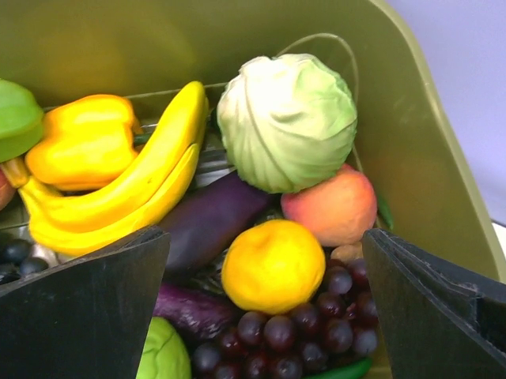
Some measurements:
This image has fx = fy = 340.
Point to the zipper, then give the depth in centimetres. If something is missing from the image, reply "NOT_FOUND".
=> NOT_FOUND
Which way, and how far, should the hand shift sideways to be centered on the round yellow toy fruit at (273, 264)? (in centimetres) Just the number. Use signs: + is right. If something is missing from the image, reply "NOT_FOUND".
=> +0.4
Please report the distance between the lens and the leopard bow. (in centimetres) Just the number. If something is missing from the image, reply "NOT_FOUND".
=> NOT_FOUND
